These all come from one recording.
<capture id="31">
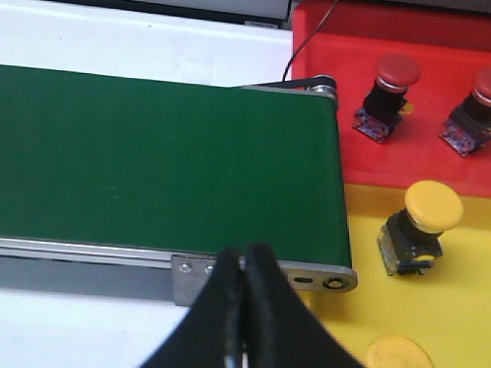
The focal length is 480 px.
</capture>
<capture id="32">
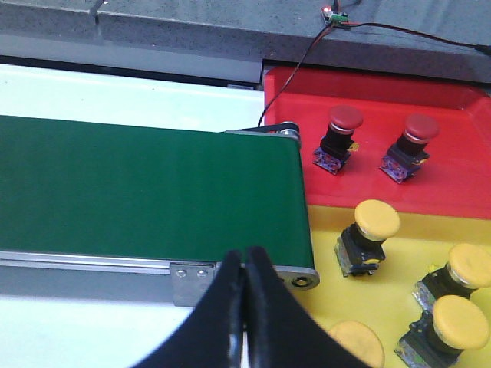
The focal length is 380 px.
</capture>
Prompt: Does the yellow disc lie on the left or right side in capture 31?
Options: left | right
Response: right

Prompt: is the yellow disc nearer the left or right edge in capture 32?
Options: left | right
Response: right

